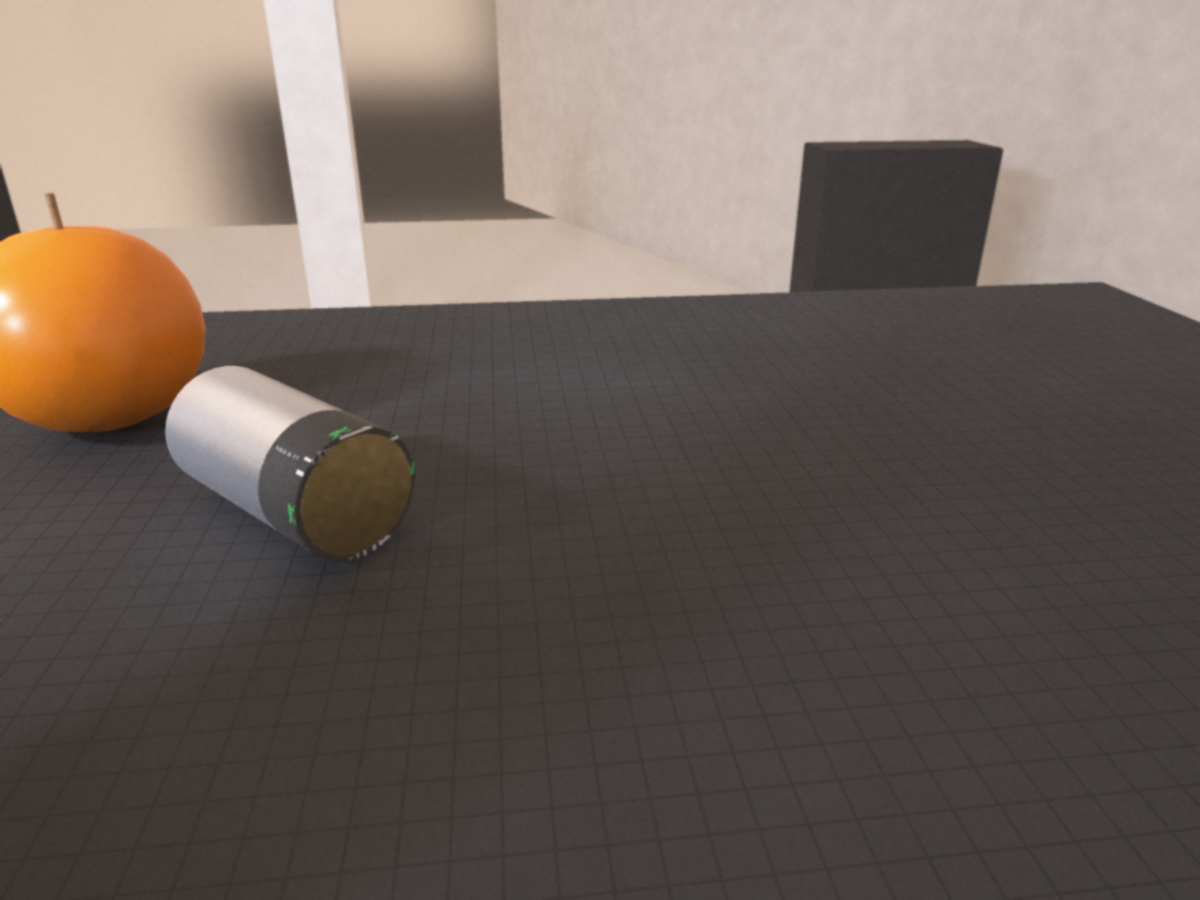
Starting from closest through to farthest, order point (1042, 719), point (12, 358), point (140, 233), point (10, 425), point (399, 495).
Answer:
1. point (1042, 719)
2. point (399, 495)
3. point (12, 358)
4. point (10, 425)
5. point (140, 233)

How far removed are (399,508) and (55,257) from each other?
0.12 meters

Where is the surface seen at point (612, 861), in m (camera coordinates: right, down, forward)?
(0.002, 0.063, 0.130)

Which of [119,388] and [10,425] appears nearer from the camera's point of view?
[119,388]

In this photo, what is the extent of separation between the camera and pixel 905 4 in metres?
2.35

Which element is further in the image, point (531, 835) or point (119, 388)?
point (119, 388)

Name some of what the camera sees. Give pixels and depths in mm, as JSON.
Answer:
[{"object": "battery", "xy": [292, 461], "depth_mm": 189}]

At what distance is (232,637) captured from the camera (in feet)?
0.58

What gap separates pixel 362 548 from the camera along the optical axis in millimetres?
204

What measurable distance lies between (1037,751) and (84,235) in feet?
0.89

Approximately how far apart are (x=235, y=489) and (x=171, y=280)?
92 mm

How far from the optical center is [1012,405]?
0.944ft

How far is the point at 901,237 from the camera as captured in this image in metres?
1.75

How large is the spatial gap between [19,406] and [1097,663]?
11.02 inches

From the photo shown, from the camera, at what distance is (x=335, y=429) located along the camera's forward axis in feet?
0.63

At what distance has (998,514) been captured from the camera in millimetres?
223

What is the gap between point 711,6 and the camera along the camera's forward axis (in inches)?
119.85

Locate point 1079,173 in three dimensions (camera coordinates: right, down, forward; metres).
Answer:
(1.146, -0.661, 2.040)
